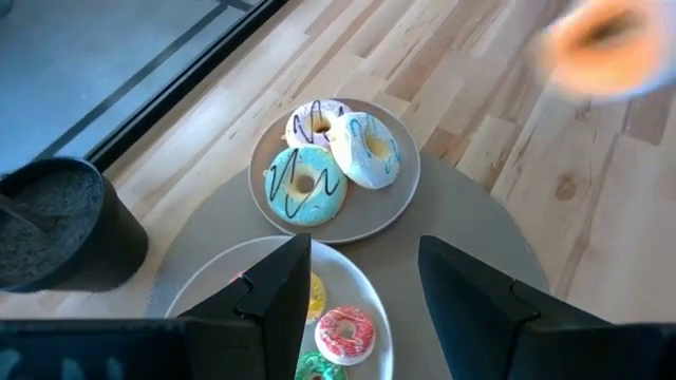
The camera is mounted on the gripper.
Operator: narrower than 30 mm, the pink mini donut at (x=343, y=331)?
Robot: Nope
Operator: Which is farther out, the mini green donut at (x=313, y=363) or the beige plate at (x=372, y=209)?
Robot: The beige plate
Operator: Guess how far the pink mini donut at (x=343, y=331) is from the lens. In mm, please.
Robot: 278 mm
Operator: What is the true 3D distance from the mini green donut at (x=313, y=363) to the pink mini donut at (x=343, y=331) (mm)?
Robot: 37 mm
